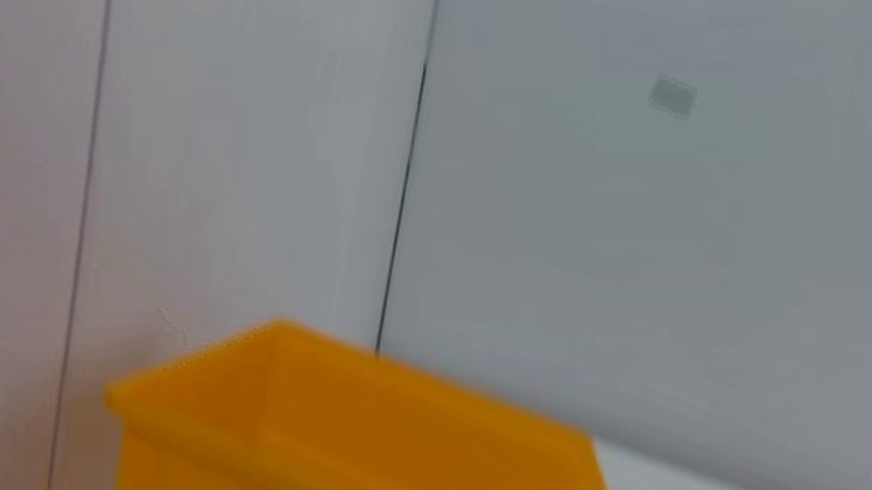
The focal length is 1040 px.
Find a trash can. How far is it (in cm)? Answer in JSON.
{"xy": [343, 441], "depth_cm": 55.1}
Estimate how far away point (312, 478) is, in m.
0.412
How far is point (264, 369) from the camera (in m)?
0.556
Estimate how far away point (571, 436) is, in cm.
50.0
